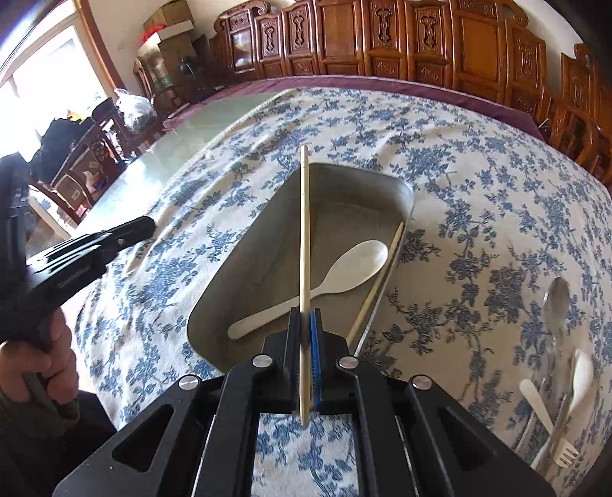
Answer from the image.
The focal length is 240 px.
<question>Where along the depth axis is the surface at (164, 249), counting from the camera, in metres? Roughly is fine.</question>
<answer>0.29 m.</answer>
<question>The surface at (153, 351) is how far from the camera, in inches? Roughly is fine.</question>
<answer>8 in.</answer>
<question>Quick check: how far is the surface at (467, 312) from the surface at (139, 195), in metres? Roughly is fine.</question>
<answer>0.60 m.</answer>
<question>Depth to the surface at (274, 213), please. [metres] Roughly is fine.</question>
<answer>0.22 m.</answer>
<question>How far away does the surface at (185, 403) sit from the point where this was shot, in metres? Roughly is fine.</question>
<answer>0.06 m.</answer>
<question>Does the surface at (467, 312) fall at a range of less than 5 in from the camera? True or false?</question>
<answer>False.</answer>
